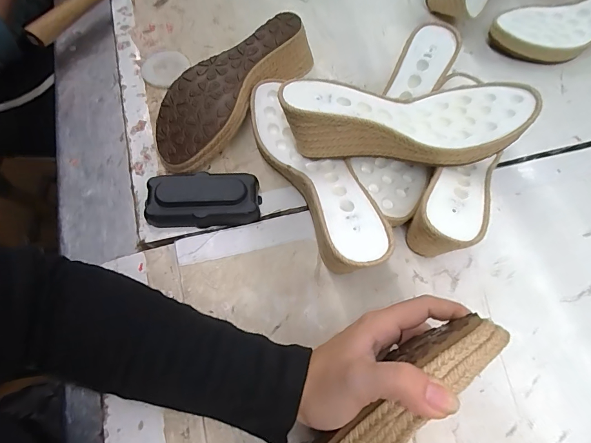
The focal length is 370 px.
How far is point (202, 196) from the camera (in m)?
0.345
